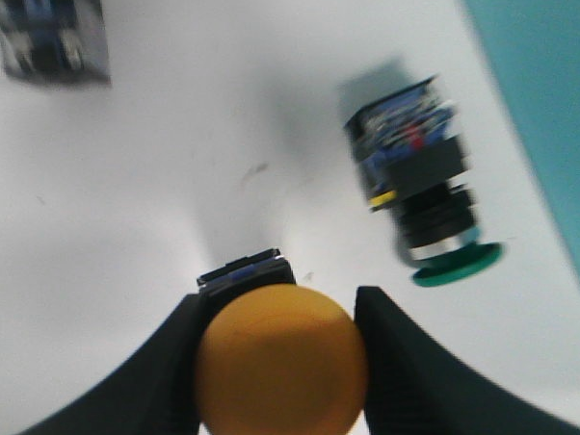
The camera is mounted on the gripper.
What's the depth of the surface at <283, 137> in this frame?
208 mm.

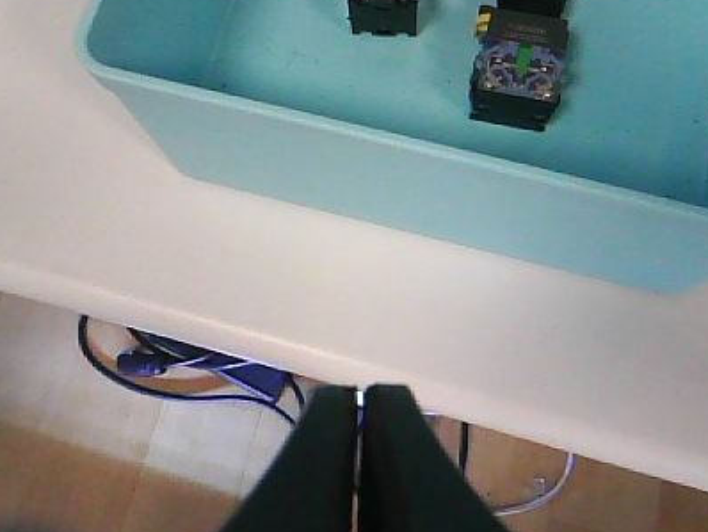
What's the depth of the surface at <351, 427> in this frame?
101 mm.

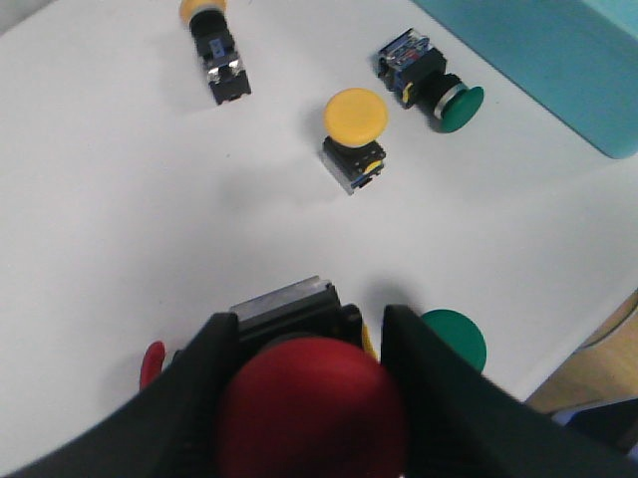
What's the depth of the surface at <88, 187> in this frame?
369 mm.

